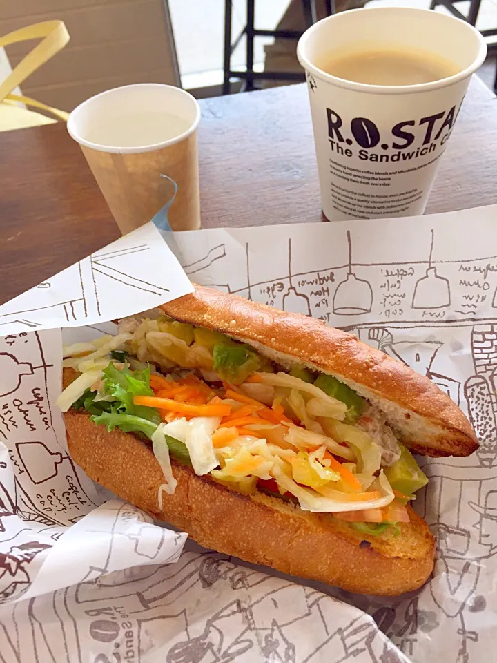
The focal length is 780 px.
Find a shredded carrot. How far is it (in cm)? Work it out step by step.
Location: (183, 407)
Opposite edges: (133, 400), (230, 412)
Apparent size = √((230 - 133)² + (412 - 400)²) = 98 px
Real size ≈ 4.1 cm
Distance = focal length · real size / apparent size = 780 · 4.1 / 98 = 32.6 cm
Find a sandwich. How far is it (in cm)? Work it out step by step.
Location: (265, 438)
Opposite edges: (65, 362), (431, 534)
Apparent size = √((431 - 65)² + (534 - 362)²) = 404 px
Real size ≈ 17.1 cm
Distance = focal length · real size / apparent size = 780 · 17.1 / 404 = 33.0 cm
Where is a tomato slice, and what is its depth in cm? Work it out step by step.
Location: (361, 516)
Opposite edges: (333, 515), (383, 516)
Apparent size = √((383 - 333)² + (516 - 515)²) = 50 px
Real size ≈ 2.1 cm
Distance = focal length · real size / apparent size = 780 · 2.1 / 50 = 32.8 cm
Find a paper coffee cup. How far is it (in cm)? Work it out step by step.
Location: (384, 117)
Opposite edges: (357, 216), (411, 9)
Apparent size = √((411 - 357)² + (216 - 9)²) = 214 px
Real size ≈ 9.5 cm
Distance = focal length · real size / apparent size = 780 · 9.5 / 214 = 34.6 cm
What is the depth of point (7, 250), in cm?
41.8
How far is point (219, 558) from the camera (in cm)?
33.8
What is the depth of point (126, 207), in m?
0.376
